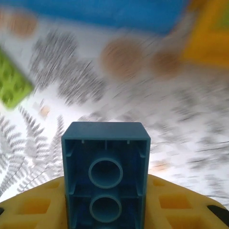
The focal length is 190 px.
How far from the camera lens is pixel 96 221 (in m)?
0.075

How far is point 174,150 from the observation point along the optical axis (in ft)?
0.611

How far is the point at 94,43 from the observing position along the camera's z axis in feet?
0.595

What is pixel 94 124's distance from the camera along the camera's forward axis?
8.2cm

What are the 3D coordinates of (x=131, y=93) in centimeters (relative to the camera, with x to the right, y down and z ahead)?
(1.6, -2.0, 18.4)

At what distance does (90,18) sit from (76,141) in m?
0.116

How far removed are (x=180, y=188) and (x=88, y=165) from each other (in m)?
0.039

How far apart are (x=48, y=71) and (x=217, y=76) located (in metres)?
0.165

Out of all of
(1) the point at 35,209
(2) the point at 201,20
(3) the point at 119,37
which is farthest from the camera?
(3) the point at 119,37

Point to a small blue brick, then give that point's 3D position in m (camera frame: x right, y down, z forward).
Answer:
[105, 157], at (-0.003, 0.016, 0.067)

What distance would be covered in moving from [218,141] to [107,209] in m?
0.152

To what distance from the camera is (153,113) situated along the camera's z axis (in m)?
0.184

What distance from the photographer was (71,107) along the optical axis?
0.605 feet

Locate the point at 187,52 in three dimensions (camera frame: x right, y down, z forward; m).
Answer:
(0.057, -0.048, 0.149)

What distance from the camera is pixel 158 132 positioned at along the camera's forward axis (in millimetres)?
185

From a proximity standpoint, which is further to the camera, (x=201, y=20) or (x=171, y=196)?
(x=201, y=20)

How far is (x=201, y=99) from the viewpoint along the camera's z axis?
183 mm

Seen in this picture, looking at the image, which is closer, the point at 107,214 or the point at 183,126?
the point at 107,214
